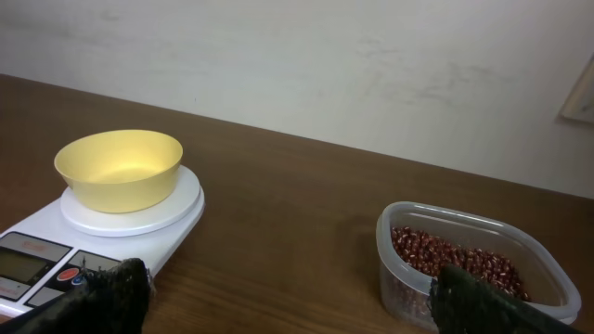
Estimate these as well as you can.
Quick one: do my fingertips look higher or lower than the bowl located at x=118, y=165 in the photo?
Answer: The fingertips are lower in the photo.
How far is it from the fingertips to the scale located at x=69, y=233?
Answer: About 297 mm from the scale.
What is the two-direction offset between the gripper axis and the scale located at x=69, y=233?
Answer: Go 222 mm left and 109 mm down.
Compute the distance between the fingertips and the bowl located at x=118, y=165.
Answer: Distance is 344 mm.
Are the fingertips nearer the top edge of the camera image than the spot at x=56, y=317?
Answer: Yes.
